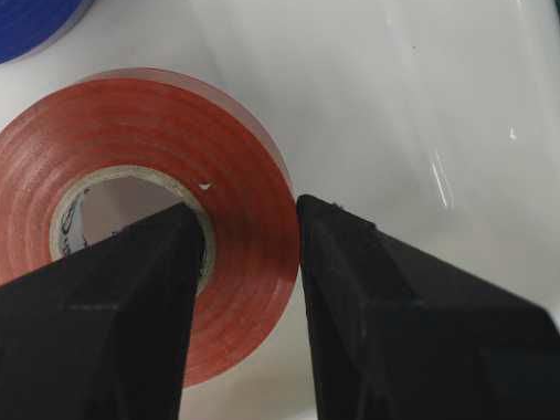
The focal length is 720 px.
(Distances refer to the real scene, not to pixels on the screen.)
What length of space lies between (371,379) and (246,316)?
0.228ft

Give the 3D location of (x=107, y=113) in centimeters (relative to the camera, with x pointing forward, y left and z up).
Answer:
(13.6, 3.3, 1.9)

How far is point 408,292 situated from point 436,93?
0.110m

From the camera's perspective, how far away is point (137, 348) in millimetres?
104

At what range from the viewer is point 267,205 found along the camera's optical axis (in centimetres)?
14.6

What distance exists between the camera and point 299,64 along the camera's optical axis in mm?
193

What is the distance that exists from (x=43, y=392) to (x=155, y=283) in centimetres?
3.8

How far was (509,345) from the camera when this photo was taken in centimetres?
8.1

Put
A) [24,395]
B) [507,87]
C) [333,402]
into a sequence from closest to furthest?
1. [24,395]
2. [333,402]
3. [507,87]

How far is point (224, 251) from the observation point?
5.92 inches

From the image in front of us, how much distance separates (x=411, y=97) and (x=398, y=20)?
21mm

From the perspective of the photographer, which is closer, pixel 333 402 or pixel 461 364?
pixel 461 364

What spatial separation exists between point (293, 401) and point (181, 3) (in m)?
0.105

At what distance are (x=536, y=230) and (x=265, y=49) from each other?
0.083m

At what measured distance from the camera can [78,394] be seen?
0.266 feet

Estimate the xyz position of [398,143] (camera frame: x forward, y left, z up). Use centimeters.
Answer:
(20.2, -3.3, 1.9)

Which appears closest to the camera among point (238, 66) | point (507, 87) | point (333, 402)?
point (333, 402)

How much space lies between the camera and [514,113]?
0.558 feet

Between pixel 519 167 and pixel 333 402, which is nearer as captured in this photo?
pixel 333 402

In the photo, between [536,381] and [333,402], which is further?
[333,402]

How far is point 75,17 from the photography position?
0.560 feet

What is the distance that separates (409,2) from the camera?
7.44 inches

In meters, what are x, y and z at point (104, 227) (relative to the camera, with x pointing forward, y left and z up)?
(0.153, 0.038, -0.004)
